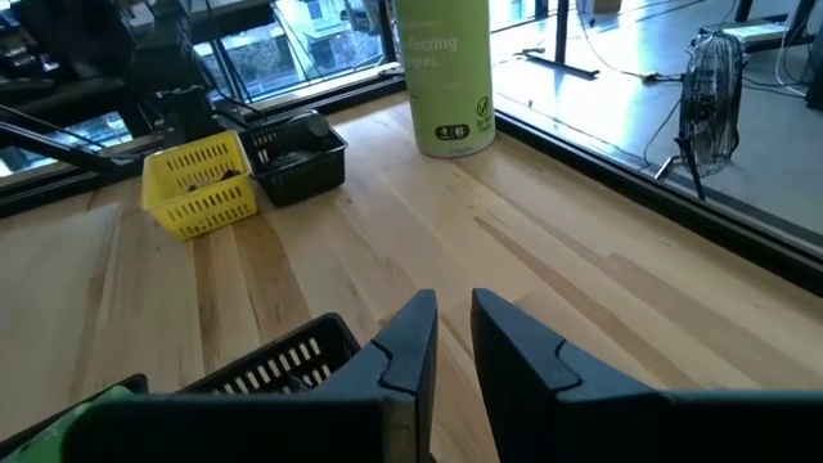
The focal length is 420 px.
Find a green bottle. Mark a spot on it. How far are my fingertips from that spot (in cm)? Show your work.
Where the fingertips would meet: at (460, 301), depth ≈ 10.9 cm
Green bottle: at (444, 25), depth ≈ 43.3 cm
Forward = object depth - fingertip depth = 43.3 - 10.9 = 32.4 cm
Right of the fingertips ≈ 1.5 cm
Down from the fingertips ≈ -23.4 cm
Distance = sqrt(forward^2 + right^2 + down^2) = sqrt(32.4^2 + 1.5^2 + (-23.4)^2) = 40.0 cm
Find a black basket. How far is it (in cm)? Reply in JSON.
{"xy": [292, 364], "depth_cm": 26.5}
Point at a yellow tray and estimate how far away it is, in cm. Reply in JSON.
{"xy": [193, 211], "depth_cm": 44.2}
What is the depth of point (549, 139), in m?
0.49
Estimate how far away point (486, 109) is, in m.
0.51
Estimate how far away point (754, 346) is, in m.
0.27
